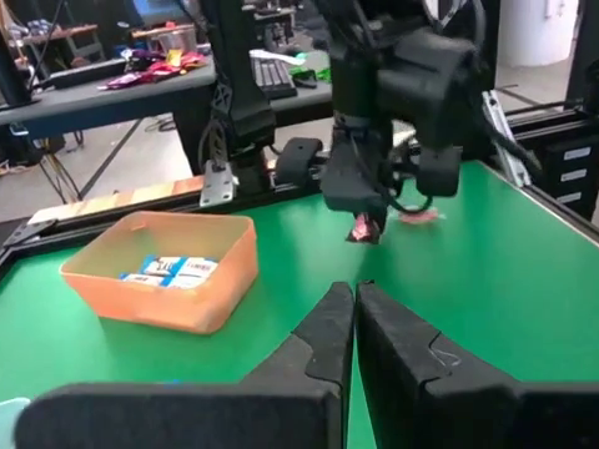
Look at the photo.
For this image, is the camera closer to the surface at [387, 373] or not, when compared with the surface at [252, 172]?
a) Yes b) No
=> a)
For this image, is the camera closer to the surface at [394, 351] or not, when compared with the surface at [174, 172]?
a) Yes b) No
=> a)
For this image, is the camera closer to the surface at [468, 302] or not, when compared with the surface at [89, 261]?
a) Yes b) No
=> a)
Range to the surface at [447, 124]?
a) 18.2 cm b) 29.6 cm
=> b)
